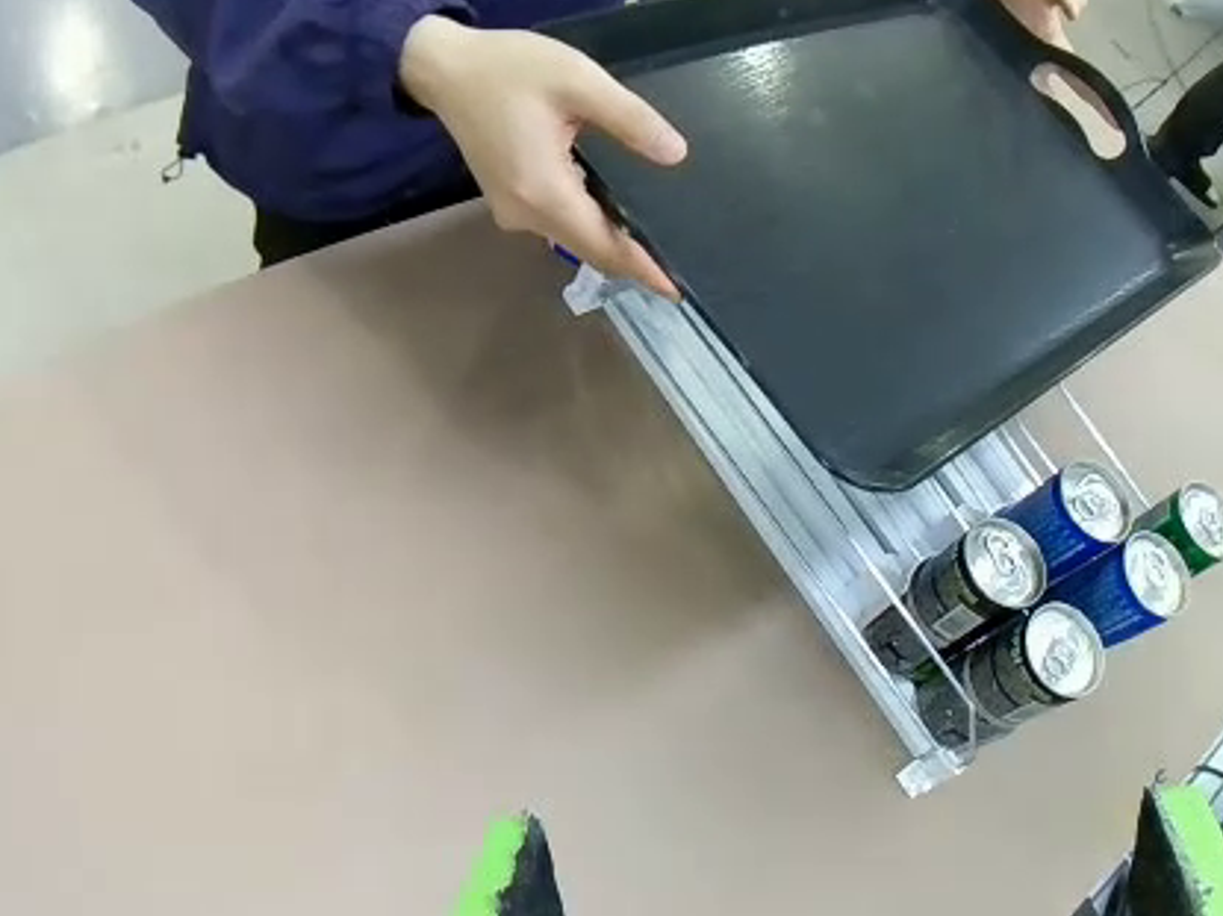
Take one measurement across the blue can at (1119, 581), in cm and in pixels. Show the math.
Real size ~ 4.6 cm
Edges: (1103, 557), (1148, 626)
Size in pixels = sqrt((1148 - 1103)**2 + (626 - 557)**2) = 82 px
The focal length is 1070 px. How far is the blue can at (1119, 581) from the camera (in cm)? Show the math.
Distance from the camera = focal length * real size / size in pixels = 1070 * 4.6 / 82 = 60.0 cm
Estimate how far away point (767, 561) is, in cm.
63.8
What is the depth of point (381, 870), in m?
0.475
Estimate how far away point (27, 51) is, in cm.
152.1
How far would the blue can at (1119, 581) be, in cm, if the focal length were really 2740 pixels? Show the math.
Distance from the camera = focal length * real size / size in pixels = 2740 * 4.6 / 82 = 153.7 cm
